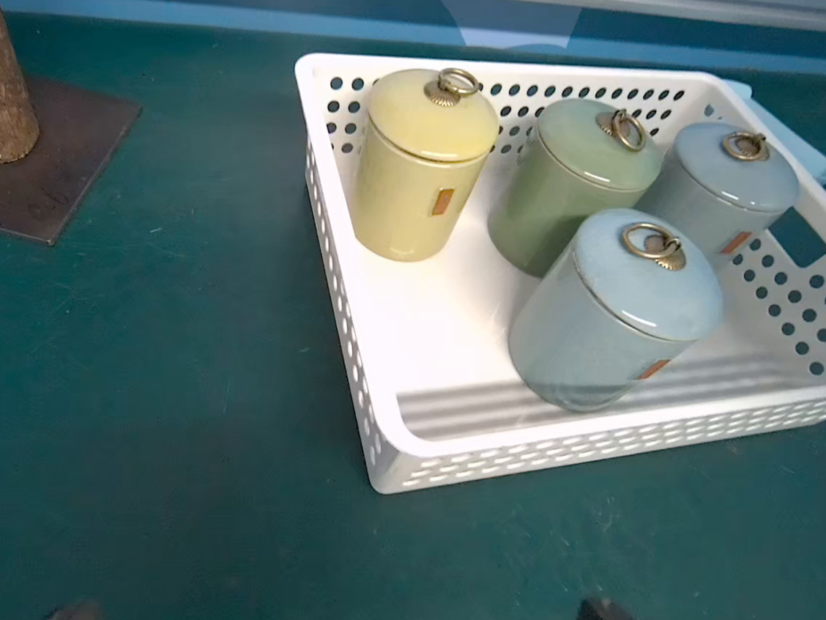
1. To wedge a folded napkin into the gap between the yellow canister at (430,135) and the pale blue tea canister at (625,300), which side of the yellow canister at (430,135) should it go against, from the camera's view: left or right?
right
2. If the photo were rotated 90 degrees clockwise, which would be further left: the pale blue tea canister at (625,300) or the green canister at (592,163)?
the pale blue tea canister
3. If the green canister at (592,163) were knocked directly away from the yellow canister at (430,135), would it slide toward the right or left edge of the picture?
right
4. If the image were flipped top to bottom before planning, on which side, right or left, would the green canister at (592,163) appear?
right
